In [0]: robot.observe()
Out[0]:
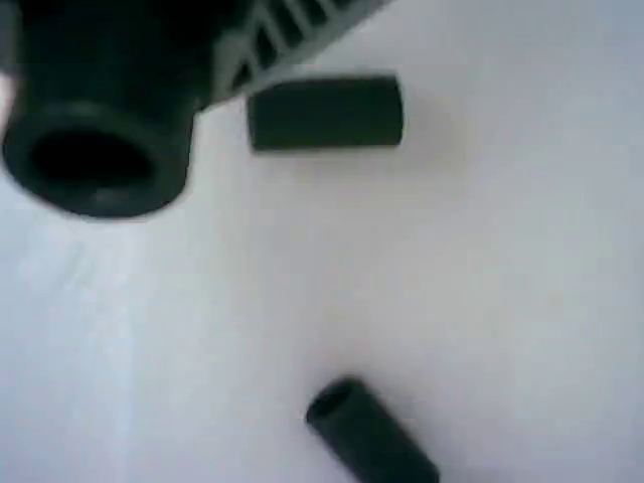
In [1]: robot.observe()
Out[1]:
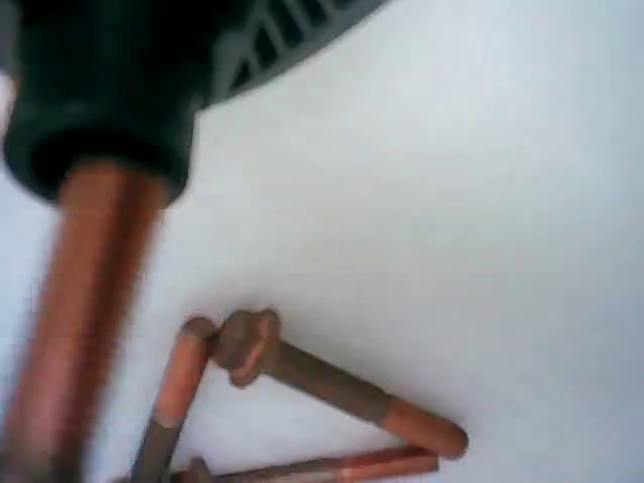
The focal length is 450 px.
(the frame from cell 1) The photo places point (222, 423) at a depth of 0.195 meters.
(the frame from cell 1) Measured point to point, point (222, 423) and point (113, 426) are 0.047 meters apart.
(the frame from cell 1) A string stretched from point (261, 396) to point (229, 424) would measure 0.017 meters.
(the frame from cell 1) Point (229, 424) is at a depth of 0.195 meters.
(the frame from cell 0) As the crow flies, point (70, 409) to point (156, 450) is 0.050 meters.
